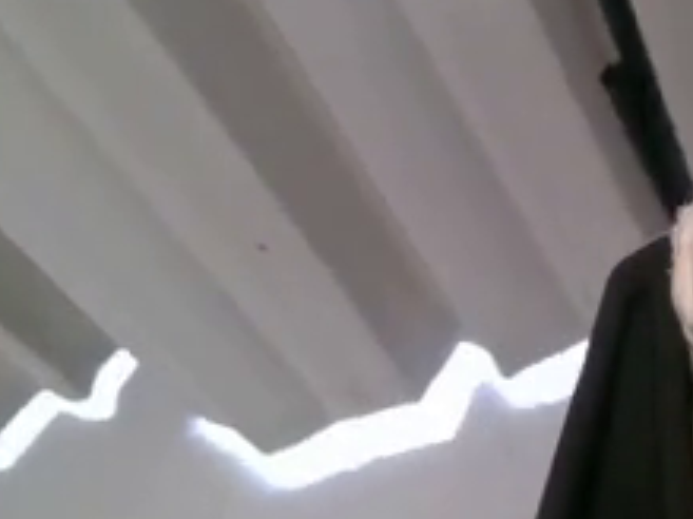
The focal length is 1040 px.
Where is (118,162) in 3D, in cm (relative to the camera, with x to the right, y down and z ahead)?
(-28.7, -12.5, 147.6)

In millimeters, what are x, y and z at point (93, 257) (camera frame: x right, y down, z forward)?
(-346, 0, 1597)

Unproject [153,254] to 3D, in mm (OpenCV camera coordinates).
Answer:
(-263, -4, 1582)

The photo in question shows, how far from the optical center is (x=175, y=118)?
1.429 meters

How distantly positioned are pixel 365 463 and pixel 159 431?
42.5 centimetres

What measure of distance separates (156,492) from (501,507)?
61.8 cm

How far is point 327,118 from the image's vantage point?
4.721 ft

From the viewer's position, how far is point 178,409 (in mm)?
1851

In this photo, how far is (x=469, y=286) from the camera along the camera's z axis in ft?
5.299

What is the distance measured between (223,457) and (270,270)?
34.9cm

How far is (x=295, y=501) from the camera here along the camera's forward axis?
1.610m

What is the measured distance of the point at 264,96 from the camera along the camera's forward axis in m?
1.416

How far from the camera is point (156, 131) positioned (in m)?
1.442

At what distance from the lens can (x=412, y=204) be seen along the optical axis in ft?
4.977

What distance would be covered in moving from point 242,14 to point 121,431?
33.80 inches

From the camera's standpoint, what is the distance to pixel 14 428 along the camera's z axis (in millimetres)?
2041

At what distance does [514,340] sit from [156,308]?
53.6 centimetres

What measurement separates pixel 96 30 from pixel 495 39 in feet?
1.568
